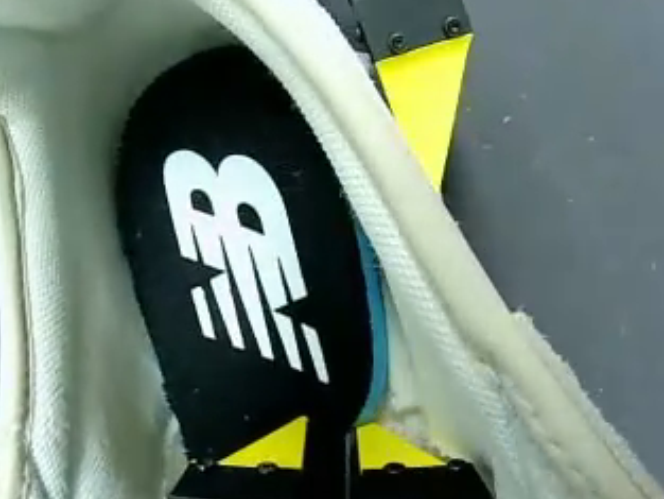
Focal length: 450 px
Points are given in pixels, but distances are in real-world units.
Work out how far the point at 37,372 is from the point at 32,228.
Answer:
About 2.7 cm.
Work out how far the point at 81,211 is from the point at 323,32.
Answer:
About 6.3 cm.
Work out how far the point at 64,413 is from the point at 77,85.
Answer:
About 6.4 cm.
Out of the point at 81,211 and the point at 491,243, which one is the farther away?
Answer:
The point at 491,243.
Report the depth value at the point at 64,413.
Answer:
About 7.0 cm.
Does the point at 323,32 or the point at 77,85 sit farther from the camera?
Answer:
The point at 77,85.
